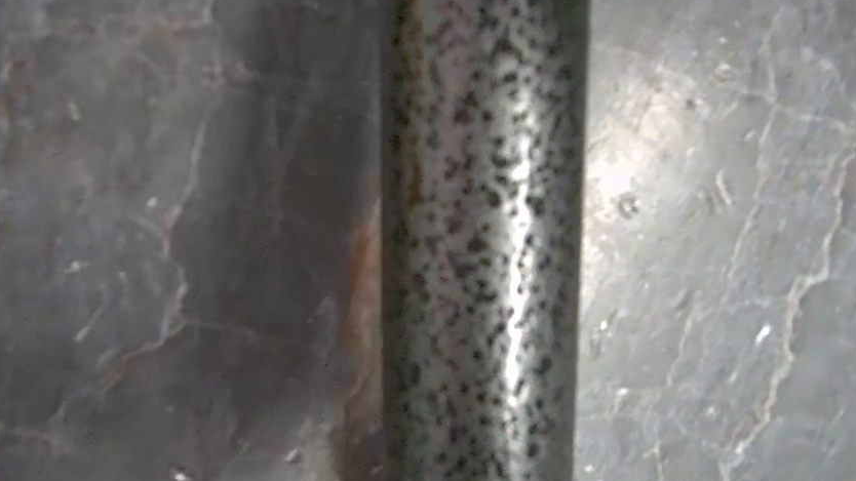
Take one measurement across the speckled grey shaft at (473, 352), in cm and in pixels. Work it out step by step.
True size ≈ 2.1 cm
Edge pixels: (382, 351), (577, 355)
Apparent size = √((577 - 382)² + (355 - 351)²) = 195 px
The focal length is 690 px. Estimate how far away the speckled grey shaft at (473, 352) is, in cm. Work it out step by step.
Depth = focal length × true size / apparent size = 690 × 2.1 / 195 = 7.4 cm
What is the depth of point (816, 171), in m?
0.131
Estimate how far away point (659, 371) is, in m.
0.133
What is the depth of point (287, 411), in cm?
11.9
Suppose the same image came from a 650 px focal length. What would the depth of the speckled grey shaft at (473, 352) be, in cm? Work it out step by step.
Depth = focal length × true size / apparent size = 650 × 2.1 / 195 = 7.0 cm
